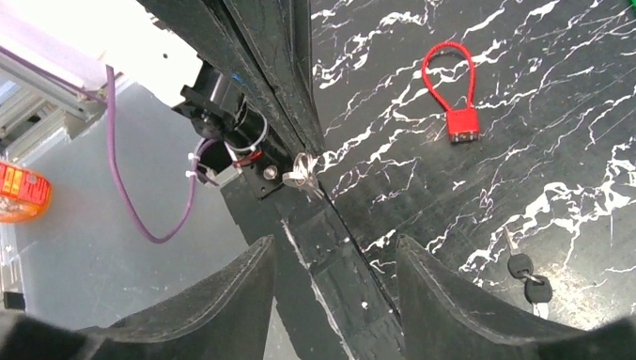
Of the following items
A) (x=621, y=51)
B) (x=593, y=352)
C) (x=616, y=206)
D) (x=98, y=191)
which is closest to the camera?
(x=593, y=352)

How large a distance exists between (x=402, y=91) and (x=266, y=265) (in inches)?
17.11

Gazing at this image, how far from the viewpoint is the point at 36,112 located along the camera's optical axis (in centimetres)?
84.2

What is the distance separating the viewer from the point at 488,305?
82 mm

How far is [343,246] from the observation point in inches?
18.74

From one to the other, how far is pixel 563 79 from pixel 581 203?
0.15 meters

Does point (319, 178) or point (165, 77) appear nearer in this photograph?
point (165, 77)

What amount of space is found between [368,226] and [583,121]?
0.26 m

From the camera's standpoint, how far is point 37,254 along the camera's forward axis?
2.256 feet

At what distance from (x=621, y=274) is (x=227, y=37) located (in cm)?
39.9

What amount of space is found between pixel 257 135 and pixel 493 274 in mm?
337

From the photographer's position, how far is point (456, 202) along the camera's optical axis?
441 mm

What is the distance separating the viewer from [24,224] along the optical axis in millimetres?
729

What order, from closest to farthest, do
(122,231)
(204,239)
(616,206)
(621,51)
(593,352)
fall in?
(593,352) → (616,206) → (621,51) → (204,239) → (122,231)

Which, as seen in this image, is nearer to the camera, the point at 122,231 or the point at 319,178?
the point at 319,178

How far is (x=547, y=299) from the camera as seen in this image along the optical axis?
0.36 metres

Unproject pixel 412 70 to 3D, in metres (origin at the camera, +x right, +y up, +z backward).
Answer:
(0.123, 0.140, -0.524)

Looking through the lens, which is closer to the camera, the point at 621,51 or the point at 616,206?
the point at 616,206

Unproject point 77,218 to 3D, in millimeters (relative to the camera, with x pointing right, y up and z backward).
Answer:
(-391, -63, -679)

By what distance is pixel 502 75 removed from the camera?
0.47 metres

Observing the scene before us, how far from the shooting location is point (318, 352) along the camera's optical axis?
1.446 feet

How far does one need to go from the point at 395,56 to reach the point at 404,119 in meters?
0.10

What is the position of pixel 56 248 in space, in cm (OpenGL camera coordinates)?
(-42.1, -11.1, -67.3)
